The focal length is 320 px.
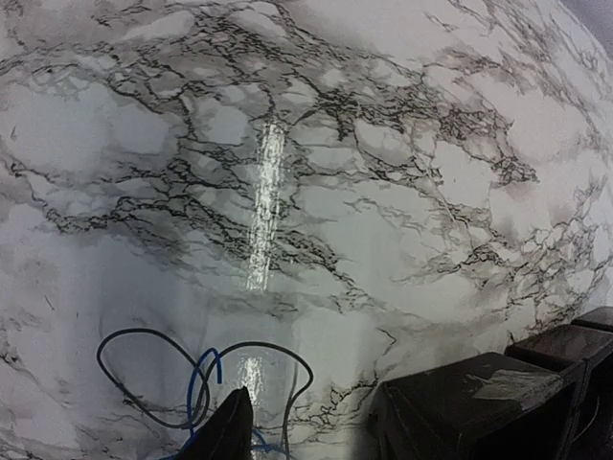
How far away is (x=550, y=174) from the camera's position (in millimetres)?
241

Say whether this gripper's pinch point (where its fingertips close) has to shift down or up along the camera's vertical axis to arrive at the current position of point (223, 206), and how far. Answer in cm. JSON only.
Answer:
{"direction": "up", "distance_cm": 6.8}

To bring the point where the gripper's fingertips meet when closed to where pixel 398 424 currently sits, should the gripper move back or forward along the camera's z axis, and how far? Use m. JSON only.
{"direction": "back", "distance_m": 0.022}

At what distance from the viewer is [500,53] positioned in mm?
225

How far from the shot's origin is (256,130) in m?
0.159

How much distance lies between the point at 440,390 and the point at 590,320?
0.746 feet

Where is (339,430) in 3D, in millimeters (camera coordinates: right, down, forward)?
(16, 118, 173)

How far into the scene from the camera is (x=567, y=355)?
16.9 centimetres

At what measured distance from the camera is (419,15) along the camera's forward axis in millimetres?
195

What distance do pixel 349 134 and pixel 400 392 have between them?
0.148 meters

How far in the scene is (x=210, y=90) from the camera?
5.93 inches

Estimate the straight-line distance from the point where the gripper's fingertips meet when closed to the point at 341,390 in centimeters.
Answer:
8.9

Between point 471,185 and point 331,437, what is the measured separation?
0.620ft

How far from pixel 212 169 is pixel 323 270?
0.077 metres

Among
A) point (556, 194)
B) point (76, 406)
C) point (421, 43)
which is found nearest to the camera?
point (76, 406)

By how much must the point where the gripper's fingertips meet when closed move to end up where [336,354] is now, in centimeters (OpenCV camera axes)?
(1.2, 1.2, 7.9)

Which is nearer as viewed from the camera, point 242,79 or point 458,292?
point 242,79

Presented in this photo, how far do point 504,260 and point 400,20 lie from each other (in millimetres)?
192

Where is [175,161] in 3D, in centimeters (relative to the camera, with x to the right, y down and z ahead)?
(-6.7, -3.7, 14.6)

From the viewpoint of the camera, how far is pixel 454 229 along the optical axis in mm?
199

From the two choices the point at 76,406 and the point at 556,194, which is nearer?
the point at 76,406

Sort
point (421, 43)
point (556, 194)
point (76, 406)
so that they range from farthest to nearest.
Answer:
point (556, 194), point (421, 43), point (76, 406)

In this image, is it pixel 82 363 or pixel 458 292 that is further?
pixel 458 292

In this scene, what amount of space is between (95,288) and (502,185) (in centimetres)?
27.2

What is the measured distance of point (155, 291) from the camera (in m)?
0.143

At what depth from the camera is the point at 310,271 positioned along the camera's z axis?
6.59 inches

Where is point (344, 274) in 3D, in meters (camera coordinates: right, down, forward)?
(0.017, 0.021, 0.173)
